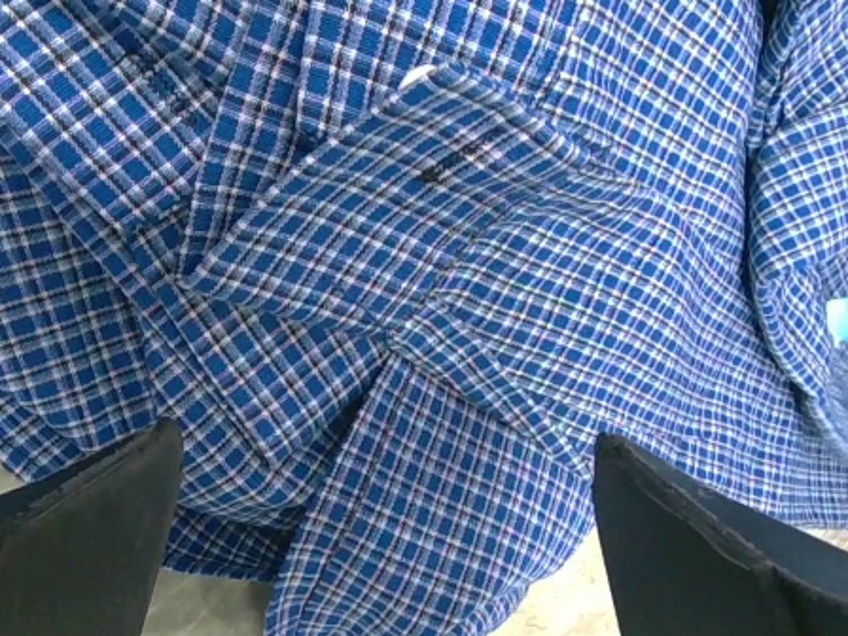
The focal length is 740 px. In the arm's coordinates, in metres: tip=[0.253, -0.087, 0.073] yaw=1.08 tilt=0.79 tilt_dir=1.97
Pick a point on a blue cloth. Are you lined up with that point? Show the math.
Blue cloth: at (636, 252)
Going straight down, the gripper lands at: (322, 401)
Gap right in the image ~ 0.081 m
Gap up in the image ~ 0.031 m
Image right, in the arm's axes = (cos(yaw), sin(yaw)) = (cos(1.08), sin(1.08)) = (0.471, 0.882)
Image up, in the arm's axes = (-sin(yaw), cos(yaw)) = (-0.882, 0.471)
Move = gap right * image right + gap up * image up = 0.081 * (0.471, 0.882) + 0.031 * (-0.882, 0.471) = (0.011, 0.086) m
New position = tip + move = (0.253, -0.087) + (0.011, 0.086) = (0.264, -0.001) m
Distance to move = sqrt(0.011**2 + 0.086**2) = 0.087 m
Lined up (within 0.02 m)? 0.087 >= 0.02, so no
